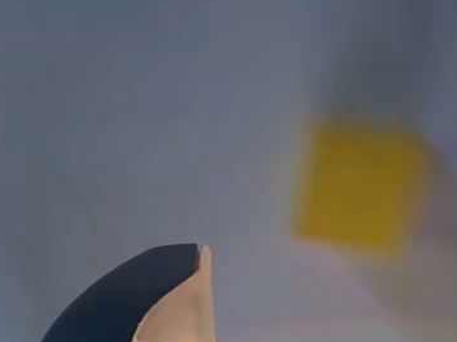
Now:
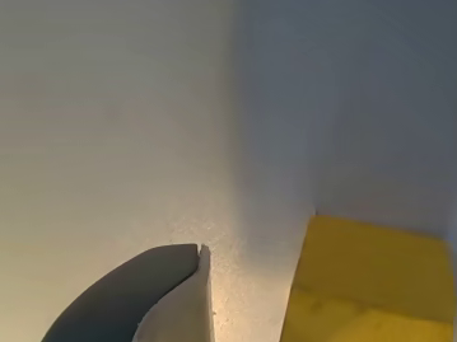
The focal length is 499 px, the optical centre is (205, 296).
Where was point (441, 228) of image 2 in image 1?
[414, 123]
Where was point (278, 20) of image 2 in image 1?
out of view
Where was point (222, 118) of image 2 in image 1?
[258, 42]
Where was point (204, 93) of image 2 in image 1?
[246, 23]
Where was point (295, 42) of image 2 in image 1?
out of view
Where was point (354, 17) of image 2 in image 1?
out of view
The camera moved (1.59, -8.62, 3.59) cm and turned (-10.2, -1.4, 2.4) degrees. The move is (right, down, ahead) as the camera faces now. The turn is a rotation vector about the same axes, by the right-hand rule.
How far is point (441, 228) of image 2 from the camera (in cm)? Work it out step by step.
In image 1: (414, 123)
Lens distortion: small
Corrected for the turn = (414, 123) rotated by (10.2, 1.4, -2.4) degrees = (437, 3)
Shift in y = 3 - 228 = -225 px
Pixels from centre = 3 - 296 = -293 px
Depth = (focal length · move down - pixels from centre · move ahead) / shift = (499 · (-8.62) - (-293) · 3.59) / (-225) = (-4301.38 - (-1051.87)) / (-225) = -3249.51 / (-225) = 14.4 cm
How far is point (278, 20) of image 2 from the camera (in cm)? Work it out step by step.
In image 1: out of view, so can't triangulate
Depth ≈ 12.2 cm
